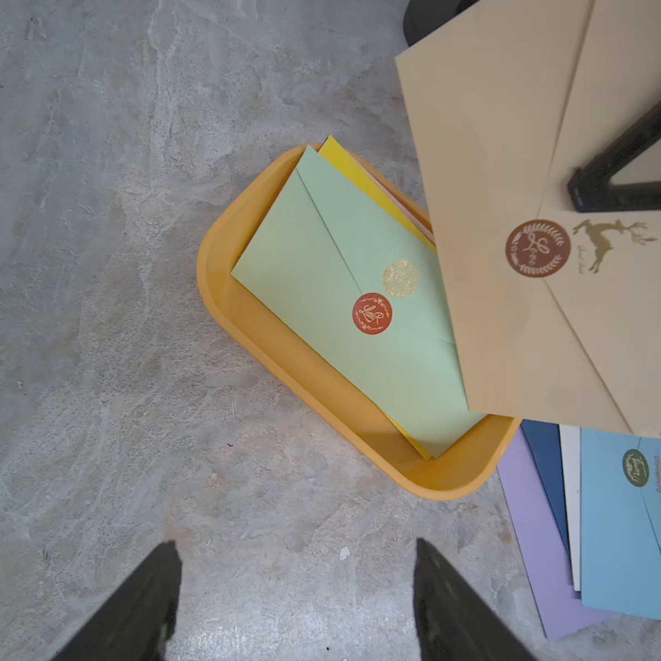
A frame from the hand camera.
Question: Would the light green envelope at pixel (355,342) be close enough for the gripper fingertips to reach if they can move at most 0.1 metres in a straight line? (Y/N)
Answer: N

Question: In the photo, does the yellow envelope at pixel (349,166) need to be moved right or left to come in line with the stationary gripper?
Answer: left

Question: With respect to the image's vertical axis, is the light green envelope at pixel (355,342) displaced down or up from the yellow envelope at pixel (349,166)?
Answer: down

Question: gripper goes 0.5 metres forward, fingertips short of the yellow envelope at pixel (349,166)? (Y/N)
Answer: N

